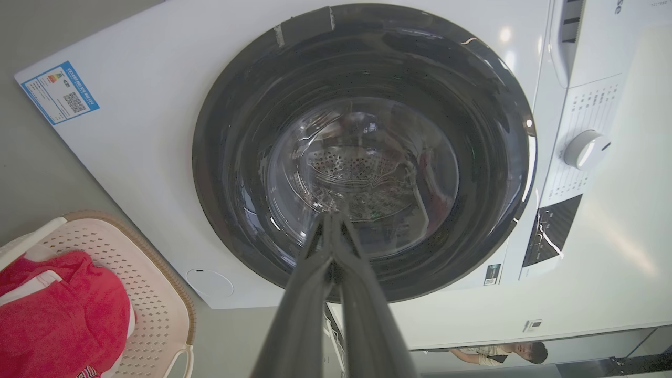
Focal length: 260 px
i need the depth for the basket seen at (157, 293)
39.6 centimeters.

What's the depth to the surface at (134, 95)?
33.3 centimeters.

depth check: the surface at (98, 104) vs the surface at (150, 331), which is farther
The surface at (150, 331).

